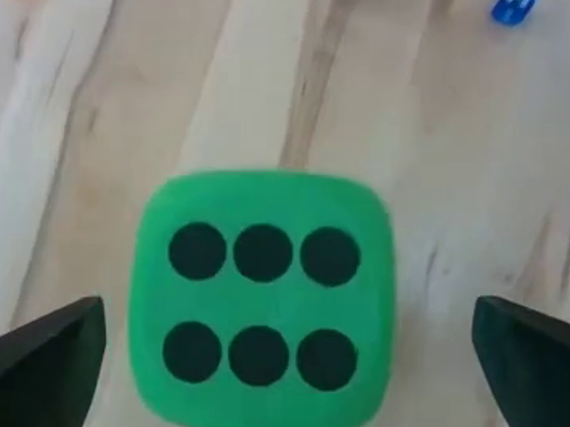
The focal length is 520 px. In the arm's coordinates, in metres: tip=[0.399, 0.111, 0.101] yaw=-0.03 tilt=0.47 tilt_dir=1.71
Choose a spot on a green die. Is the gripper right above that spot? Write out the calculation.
Green die: pixel (260, 326)
Spot straight below the gripper: (293, 307)
Error right in the picture ≈ -0.009 m
Error up in the picture ≈ -0.005 m
Picture right, in the arm's axes = (cos(yaw), sin(yaw)) = (cos(-0.03), sin(-0.03)) = (1.000, -0.030)
Picture up, in the arm's axes = (-sin(yaw), cos(yaw)) = (0.030, 1.000)
Move = error right × picture right + error up × picture up = -0.009 × (1.000, -0.030) + (-0.005) × (0.030, 1.000) = (-0.009, -0.005) m
Goal = tip + move = (0.399, 0.111) + (-0.009, -0.005) = (0.390, 0.106) m
Distance to move = √((-0.009)² + (-0.005)²) = 0.010 m
Lined up (within 0.02 m)? 0.010 < 0.02, so yes
